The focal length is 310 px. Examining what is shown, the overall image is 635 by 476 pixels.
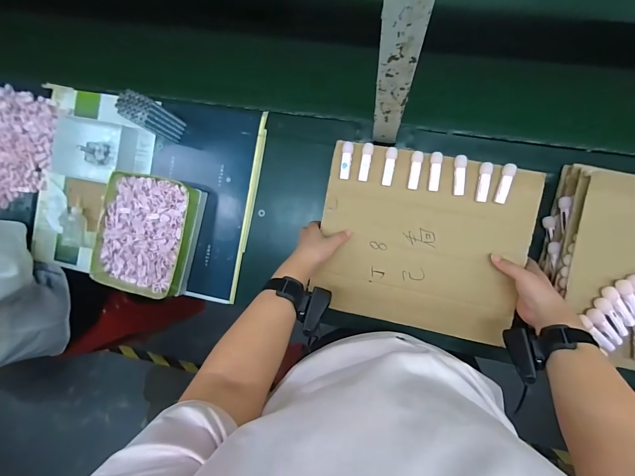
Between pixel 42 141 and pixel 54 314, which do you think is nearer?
pixel 42 141

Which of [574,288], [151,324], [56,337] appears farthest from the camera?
[151,324]

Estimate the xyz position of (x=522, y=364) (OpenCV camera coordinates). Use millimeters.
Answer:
(286, 177, 439)

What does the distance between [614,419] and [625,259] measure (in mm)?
289

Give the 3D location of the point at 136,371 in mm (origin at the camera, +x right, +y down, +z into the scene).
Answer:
(-822, 604, 1428)

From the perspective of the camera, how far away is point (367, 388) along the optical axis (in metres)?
0.27

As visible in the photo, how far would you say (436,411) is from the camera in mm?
261

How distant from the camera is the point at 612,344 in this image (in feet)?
1.56

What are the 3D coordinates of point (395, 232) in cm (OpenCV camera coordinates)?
(13.7, -1.0, 55.3)

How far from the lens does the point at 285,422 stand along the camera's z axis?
0.817 ft

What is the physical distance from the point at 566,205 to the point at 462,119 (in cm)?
36.7

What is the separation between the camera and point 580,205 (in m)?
0.49

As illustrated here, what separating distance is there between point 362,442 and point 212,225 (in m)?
0.57

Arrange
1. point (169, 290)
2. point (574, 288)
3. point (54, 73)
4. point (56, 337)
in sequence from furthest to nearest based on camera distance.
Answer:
1. point (56, 337)
2. point (54, 73)
3. point (169, 290)
4. point (574, 288)

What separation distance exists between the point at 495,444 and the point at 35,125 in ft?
3.12

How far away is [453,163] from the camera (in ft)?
1.73

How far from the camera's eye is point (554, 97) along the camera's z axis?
723 millimetres

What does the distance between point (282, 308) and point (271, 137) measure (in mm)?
364

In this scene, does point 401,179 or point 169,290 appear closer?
point 401,179

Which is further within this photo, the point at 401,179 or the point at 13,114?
the point at 13,114

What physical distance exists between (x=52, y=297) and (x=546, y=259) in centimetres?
117.3

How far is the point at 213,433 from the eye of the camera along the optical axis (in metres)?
0.26

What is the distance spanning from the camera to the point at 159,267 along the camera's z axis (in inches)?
25.10
